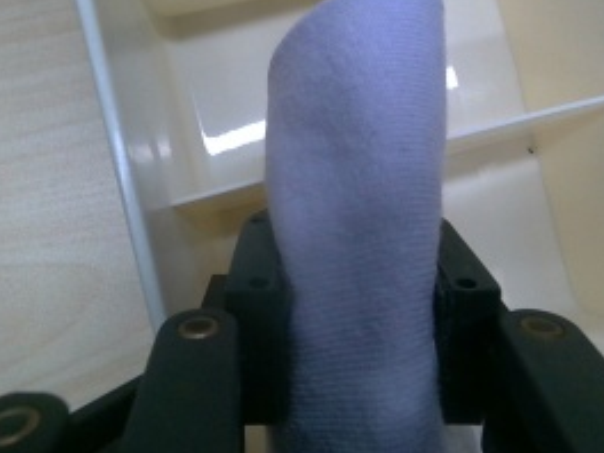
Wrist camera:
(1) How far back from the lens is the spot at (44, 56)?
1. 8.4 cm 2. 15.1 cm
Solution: 2
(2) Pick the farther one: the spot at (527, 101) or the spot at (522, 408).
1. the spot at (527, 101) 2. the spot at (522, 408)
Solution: 1
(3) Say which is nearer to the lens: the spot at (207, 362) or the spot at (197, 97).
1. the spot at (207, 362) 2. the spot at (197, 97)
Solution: 1
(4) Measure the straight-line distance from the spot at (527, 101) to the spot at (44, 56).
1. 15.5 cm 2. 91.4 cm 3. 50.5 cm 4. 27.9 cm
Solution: 1
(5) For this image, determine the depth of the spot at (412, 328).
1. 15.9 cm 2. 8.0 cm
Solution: 2
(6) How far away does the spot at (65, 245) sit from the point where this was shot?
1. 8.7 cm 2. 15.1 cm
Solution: 2
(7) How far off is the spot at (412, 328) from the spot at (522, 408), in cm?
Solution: 2.1 cm
